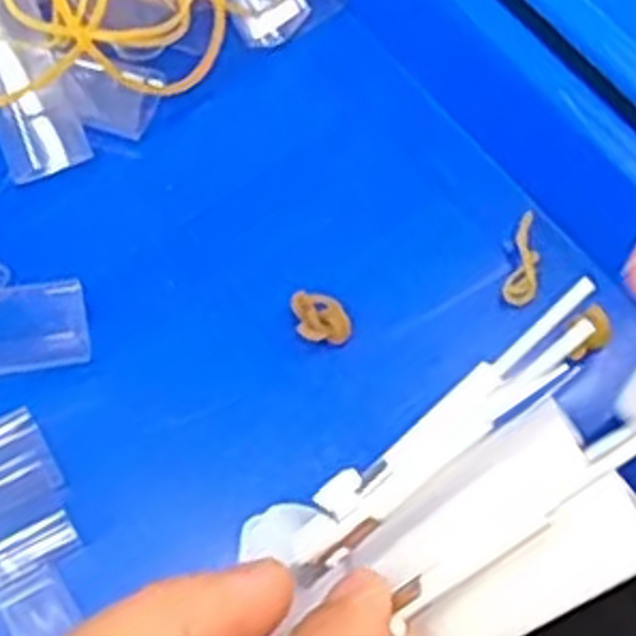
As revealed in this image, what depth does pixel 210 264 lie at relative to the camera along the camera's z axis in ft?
0.97

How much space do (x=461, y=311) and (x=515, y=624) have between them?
0.11m

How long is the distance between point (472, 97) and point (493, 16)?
0.81 inches

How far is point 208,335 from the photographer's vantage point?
0.29 m

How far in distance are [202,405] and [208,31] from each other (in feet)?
0.32

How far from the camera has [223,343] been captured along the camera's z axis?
0.29 metres

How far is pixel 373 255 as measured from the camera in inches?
11.77

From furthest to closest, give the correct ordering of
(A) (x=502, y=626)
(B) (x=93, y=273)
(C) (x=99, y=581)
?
1. (B) (x=93, y=273)
2. (C) (x=99, y=581)
3. (A) (x=502, y=626)

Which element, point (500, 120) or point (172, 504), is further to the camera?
point (500, 120)

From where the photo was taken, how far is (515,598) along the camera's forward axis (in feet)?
0.66

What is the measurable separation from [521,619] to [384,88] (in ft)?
0.54

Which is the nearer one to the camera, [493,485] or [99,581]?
[493,485]

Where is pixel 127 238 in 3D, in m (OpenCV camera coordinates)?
(-0.047, -0.019, 0.299)

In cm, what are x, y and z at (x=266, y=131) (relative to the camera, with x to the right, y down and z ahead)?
(-1.3, -4.8, 31.6)

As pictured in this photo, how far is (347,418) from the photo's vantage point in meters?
0.28

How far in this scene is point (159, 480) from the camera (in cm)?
27.3

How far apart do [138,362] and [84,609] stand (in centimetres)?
5.8

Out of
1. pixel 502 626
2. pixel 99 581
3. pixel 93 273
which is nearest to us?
pixel 502 626

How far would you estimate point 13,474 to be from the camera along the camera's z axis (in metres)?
0.27

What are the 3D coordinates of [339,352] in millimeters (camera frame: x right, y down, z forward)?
(5, 8, 285)

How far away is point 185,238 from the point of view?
0.30 m

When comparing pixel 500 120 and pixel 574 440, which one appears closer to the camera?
pixel 574 440

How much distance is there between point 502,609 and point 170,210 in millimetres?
145
